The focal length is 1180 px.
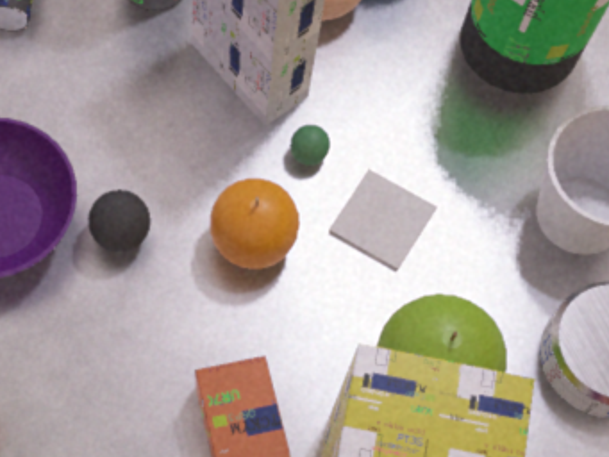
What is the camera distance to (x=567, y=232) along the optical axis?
0.808m

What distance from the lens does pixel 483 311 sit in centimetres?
74.8

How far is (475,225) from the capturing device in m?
0.841

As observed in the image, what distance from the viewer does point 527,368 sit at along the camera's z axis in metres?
0.801

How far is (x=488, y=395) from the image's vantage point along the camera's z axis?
24.63 inches

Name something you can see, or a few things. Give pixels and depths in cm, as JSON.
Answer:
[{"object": "cup", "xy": [608, 177], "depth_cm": 85.0}]

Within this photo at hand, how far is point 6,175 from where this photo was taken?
2.702 feet

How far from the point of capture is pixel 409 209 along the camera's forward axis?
2.743 feet

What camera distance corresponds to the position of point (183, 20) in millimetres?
891
